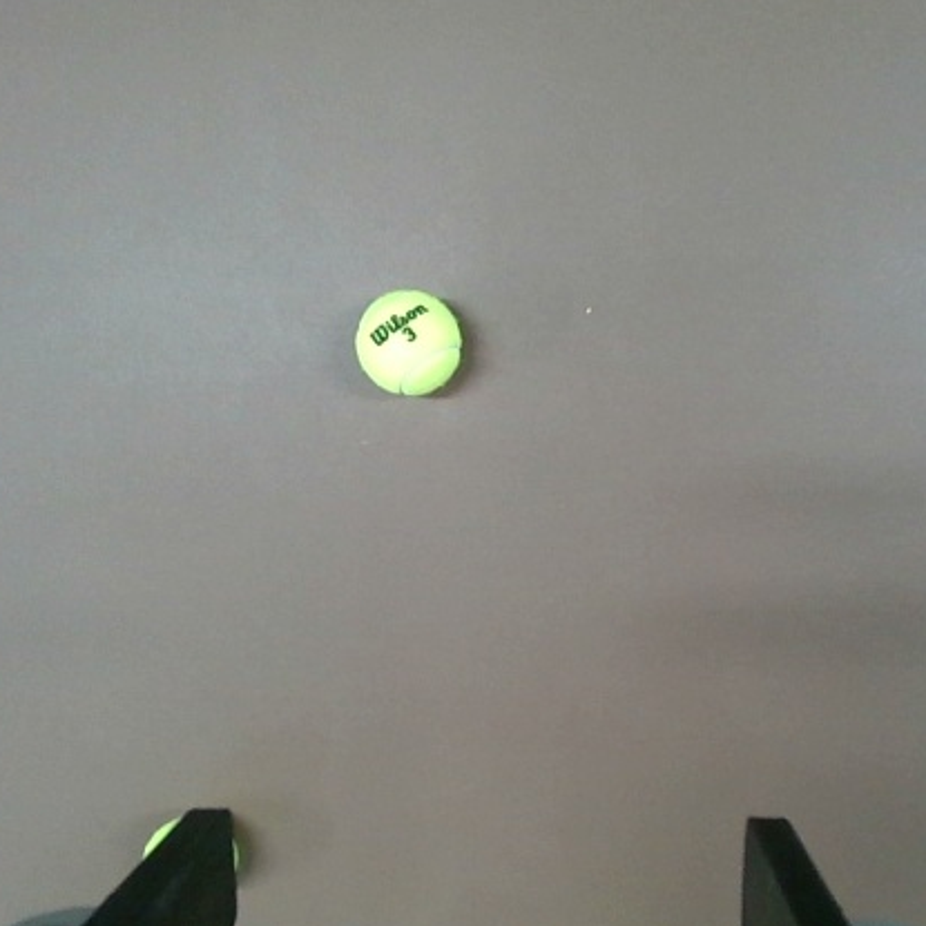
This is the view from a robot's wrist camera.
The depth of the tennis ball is 563 mm.
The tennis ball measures 70 mm across.
